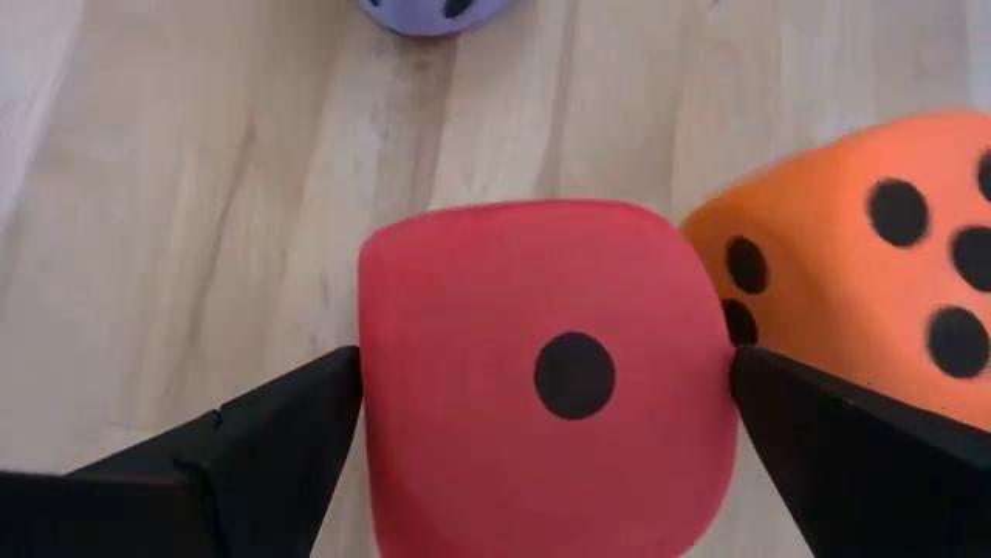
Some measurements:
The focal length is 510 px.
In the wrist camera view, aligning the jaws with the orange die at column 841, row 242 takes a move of 0.07 m to the right and 0.02 m up.
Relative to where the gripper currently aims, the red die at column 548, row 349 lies 0.00 m to the left and 0.01 m up.
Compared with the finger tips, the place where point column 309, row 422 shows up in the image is lower.
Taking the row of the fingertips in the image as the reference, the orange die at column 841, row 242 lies above it.
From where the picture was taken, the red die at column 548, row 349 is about 0.10 m away.
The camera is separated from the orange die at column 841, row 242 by 0.11 m.
